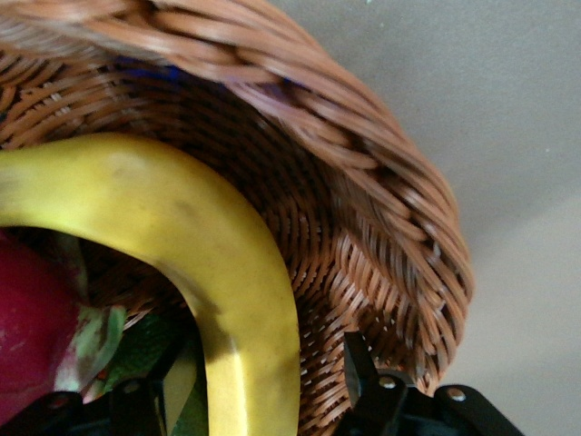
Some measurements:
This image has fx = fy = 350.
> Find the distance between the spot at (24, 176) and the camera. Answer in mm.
That's 103 mm.
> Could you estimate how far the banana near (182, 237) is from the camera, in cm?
It's about 11.2 cm away.
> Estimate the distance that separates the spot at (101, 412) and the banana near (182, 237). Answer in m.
0.058 m or so.
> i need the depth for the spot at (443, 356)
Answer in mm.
About 118 mm from the camera.
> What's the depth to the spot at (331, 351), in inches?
Around 6.7 in.
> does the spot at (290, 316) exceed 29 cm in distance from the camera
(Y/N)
N
